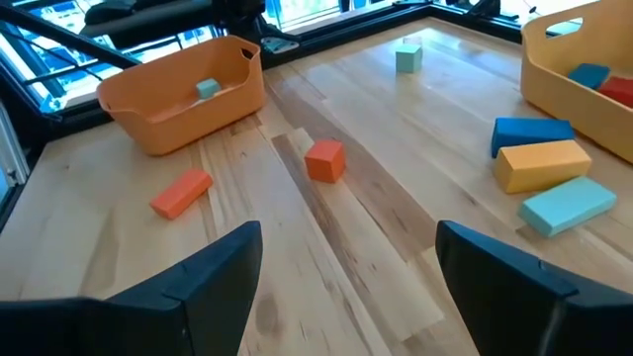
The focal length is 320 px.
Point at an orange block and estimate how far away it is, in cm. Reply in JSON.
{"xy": [194, 182], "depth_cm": 34.0}
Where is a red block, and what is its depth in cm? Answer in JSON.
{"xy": [616, 88], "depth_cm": 33.4}
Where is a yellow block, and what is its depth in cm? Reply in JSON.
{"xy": [535, 166], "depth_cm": 25.7}
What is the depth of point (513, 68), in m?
0.44
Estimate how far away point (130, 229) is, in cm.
32.3
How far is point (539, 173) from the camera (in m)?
0.26
